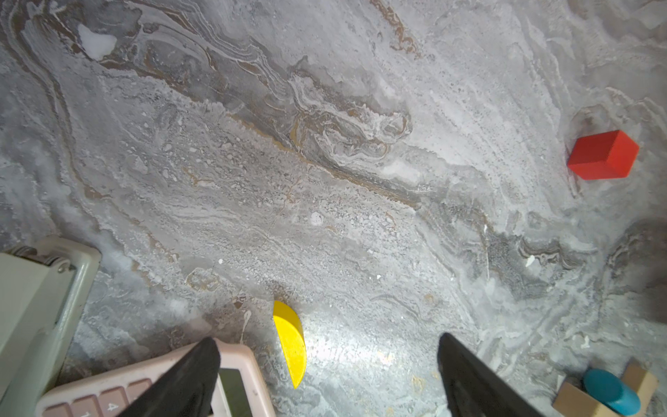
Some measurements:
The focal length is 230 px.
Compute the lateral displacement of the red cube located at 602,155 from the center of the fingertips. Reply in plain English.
The sideways correction needed to align the end effector with the red cube located at 602,155 is 24.2 centimeters right.
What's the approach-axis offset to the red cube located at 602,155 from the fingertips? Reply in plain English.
Along the gripper's pointing direction, the red cube located at 602,155 lies ahead of the fingertips by 14.2 centimeters.
